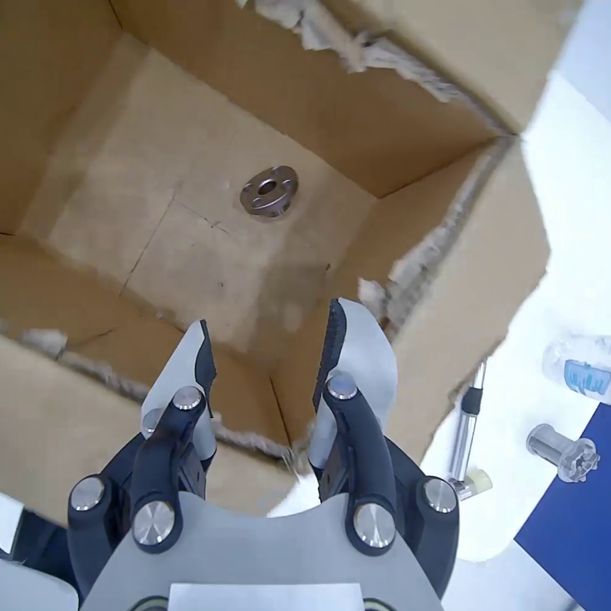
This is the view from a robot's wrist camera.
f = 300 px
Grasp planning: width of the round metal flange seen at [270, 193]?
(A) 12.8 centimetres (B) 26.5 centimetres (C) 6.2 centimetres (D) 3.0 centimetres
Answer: C
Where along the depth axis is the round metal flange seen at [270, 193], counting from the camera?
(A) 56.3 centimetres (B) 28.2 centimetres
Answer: B
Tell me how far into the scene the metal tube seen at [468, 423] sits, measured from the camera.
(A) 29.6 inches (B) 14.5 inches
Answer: B
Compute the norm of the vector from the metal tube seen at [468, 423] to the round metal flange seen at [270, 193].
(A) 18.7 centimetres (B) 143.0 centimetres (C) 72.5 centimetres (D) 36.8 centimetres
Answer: D
